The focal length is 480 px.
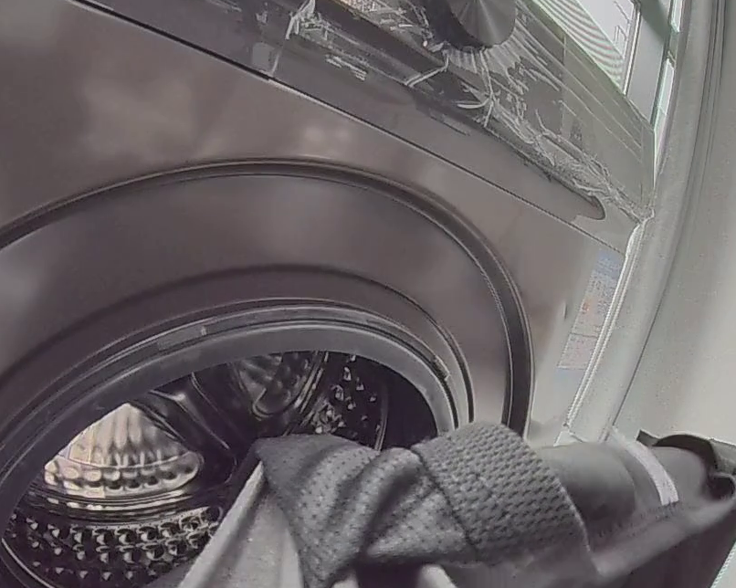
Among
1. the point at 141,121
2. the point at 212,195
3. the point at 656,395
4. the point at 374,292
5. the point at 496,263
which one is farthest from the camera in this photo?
the point at 656,395

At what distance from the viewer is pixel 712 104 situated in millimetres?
1920

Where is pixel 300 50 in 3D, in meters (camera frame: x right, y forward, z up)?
(-0.026, 0.177, 0.100)

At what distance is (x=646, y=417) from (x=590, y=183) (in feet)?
7.171

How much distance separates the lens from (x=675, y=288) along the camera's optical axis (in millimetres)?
2038

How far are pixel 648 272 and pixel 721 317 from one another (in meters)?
0.416

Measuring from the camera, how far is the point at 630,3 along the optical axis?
1.736m

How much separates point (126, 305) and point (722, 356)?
95.36 inches

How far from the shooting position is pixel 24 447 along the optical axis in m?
0.173

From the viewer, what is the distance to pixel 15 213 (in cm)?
14.1

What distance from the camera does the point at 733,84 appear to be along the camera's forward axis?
1888 millimetres

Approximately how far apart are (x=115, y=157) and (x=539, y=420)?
0.397 m

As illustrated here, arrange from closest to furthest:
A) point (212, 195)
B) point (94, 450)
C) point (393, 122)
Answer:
point (212, 195) → point (393, 122) → point (94, 450)

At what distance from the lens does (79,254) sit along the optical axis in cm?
16.5

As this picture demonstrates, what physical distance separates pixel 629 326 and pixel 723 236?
0.612 m

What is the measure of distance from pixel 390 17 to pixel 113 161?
13.6 centimetres

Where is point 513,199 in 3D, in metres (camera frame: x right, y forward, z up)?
(0.093, 0.293, 0.057)

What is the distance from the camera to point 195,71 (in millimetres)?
158

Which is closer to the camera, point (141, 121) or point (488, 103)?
point (141, 121)

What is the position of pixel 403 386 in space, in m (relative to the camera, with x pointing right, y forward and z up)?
(0.024, 0.330, -0.064)

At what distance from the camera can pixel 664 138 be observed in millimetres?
1905

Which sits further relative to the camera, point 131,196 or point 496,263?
point 496,263

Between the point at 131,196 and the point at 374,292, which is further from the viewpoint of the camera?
the point at 374,292
